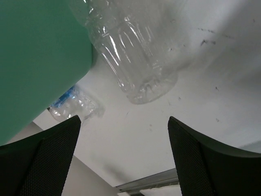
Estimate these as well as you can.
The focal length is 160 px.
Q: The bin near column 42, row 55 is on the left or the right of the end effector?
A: left
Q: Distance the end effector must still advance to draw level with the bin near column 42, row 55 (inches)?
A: 2.5 inches
